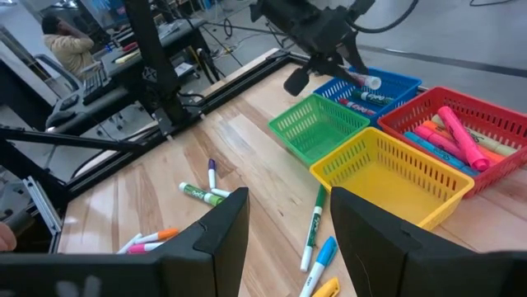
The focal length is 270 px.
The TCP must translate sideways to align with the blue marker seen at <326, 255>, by 6.4 cm to the right.
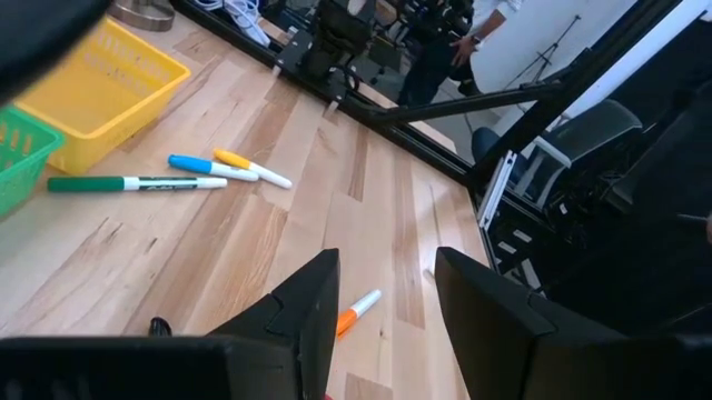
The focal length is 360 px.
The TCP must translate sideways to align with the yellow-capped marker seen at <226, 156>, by 14.9 cm to the left.
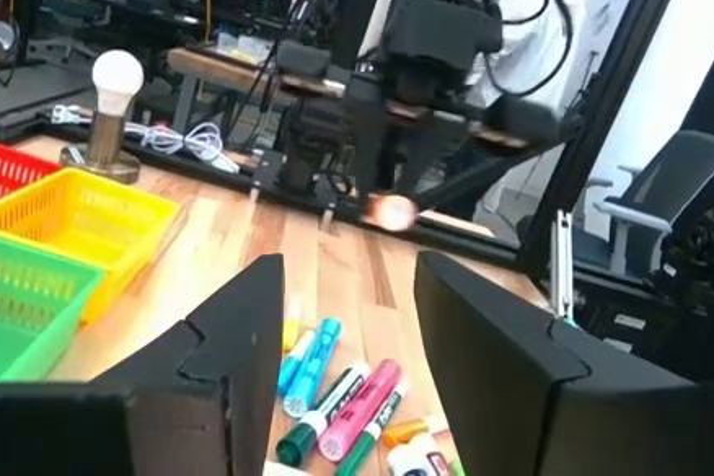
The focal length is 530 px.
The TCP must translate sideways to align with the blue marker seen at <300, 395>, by 1.5 cm to the left.
